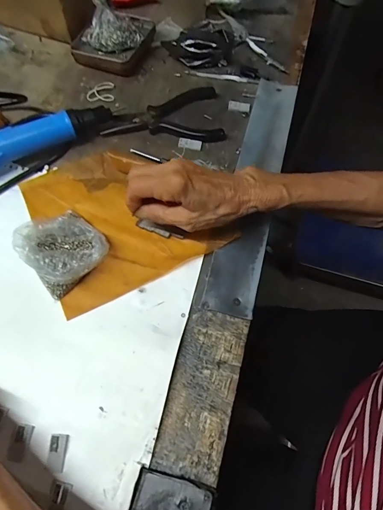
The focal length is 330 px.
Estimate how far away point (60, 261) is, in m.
0.31
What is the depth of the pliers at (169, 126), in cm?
43.7
